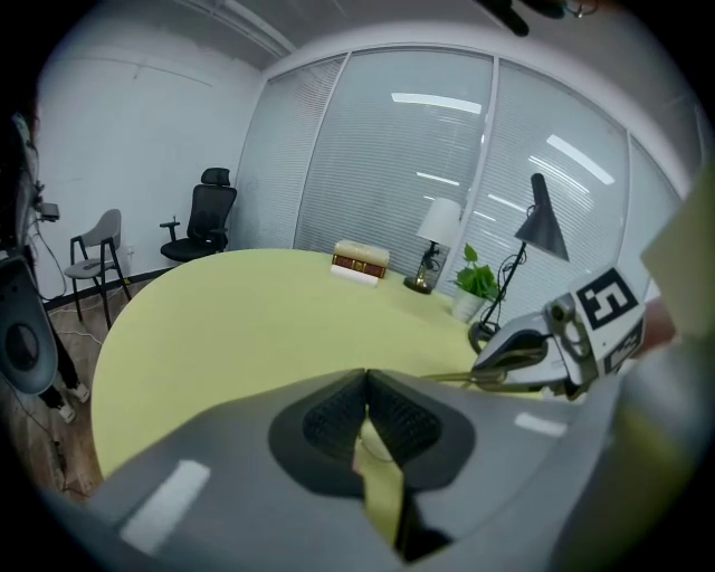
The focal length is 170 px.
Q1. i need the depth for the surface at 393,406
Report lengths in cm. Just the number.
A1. 7.5

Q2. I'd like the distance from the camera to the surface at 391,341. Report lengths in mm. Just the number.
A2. 313

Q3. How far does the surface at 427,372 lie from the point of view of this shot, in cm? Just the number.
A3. 25.2

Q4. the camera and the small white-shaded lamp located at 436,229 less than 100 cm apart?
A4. yes

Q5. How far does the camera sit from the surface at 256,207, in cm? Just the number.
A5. 138.8

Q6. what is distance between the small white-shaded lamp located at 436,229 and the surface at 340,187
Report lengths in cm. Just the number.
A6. 74.3

